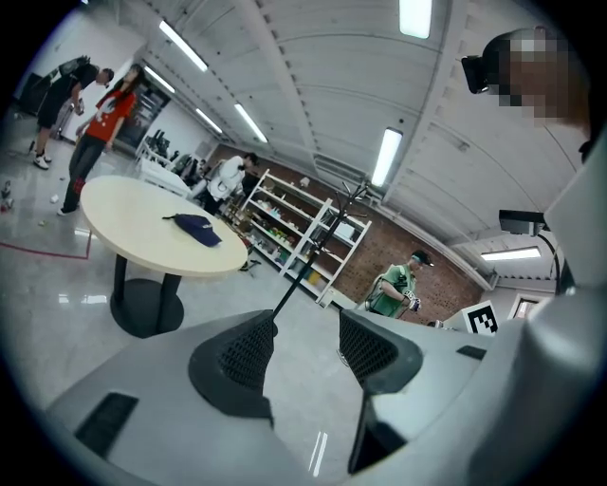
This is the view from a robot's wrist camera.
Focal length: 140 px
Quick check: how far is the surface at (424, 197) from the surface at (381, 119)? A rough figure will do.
1.7 m
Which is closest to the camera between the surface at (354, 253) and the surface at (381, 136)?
the surface at (381, 136)
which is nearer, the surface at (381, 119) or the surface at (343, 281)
the surface at (381, 119)
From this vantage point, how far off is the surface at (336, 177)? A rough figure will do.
3.2 m
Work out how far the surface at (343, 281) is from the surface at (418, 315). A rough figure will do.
2.1 m
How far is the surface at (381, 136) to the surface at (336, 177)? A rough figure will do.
1.5 m
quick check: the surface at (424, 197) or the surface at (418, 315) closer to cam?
the surface at (424, 197)
